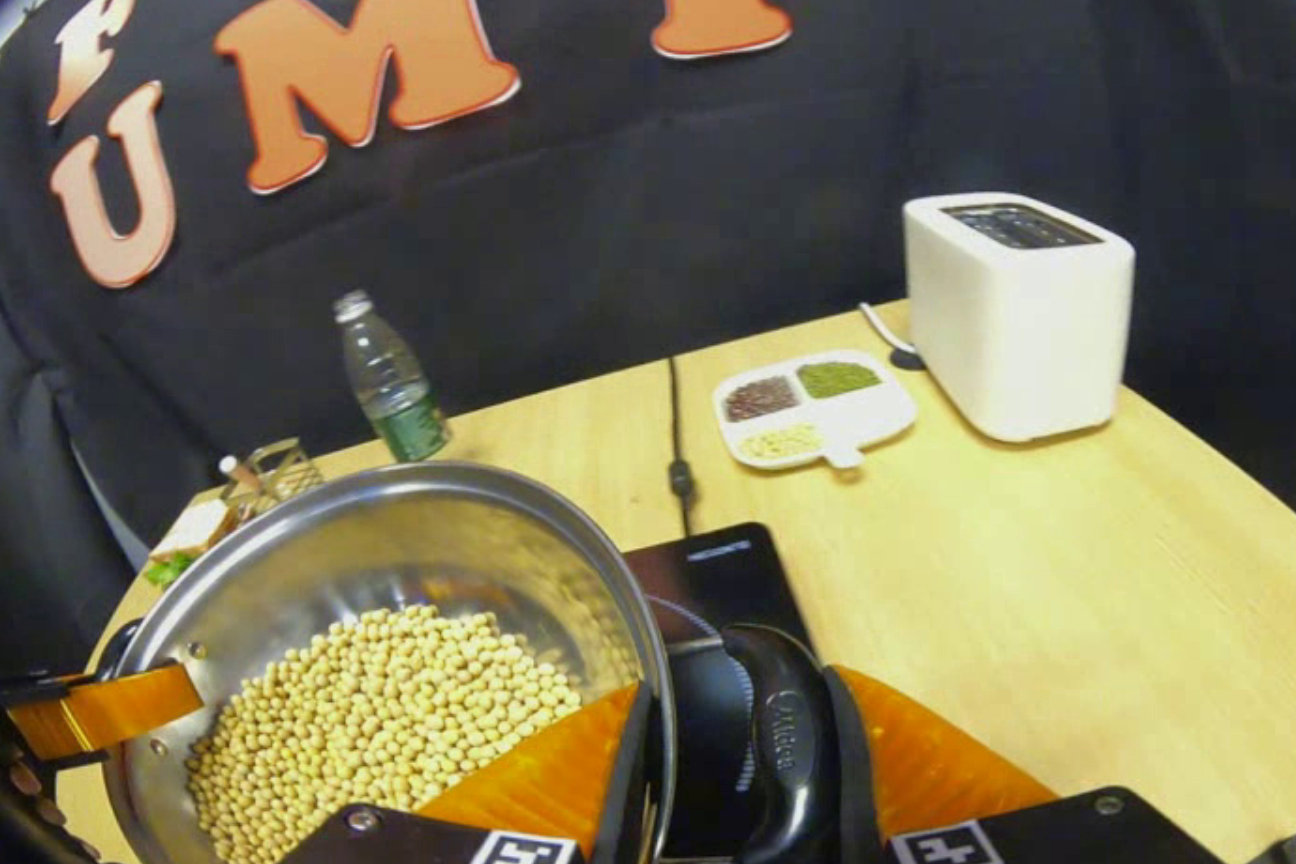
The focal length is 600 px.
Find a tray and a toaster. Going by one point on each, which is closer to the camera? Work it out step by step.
Tray: pixel (814, 408), depth ~ 49.0 cm
Toaster: pixel (1022, 310), depth ~ 32.8 cm
Comparison: 32.8 < 49.0
Answer: toaster
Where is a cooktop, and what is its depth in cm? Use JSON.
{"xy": [720, 585], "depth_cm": 30.1}
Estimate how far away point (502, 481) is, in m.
0.210
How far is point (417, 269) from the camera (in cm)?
65.0
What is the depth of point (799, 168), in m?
0.663
